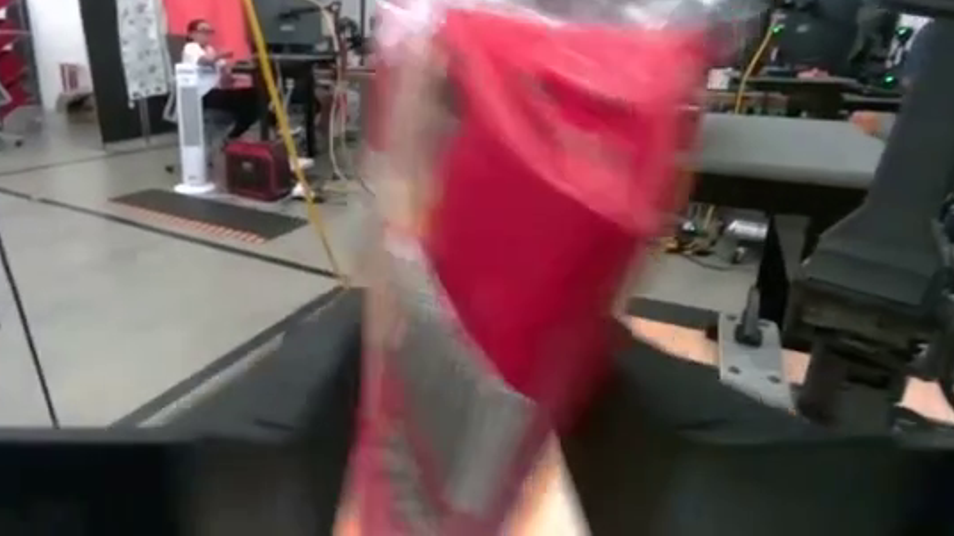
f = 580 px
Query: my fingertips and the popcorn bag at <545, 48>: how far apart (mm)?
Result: I estimate 56 mm.
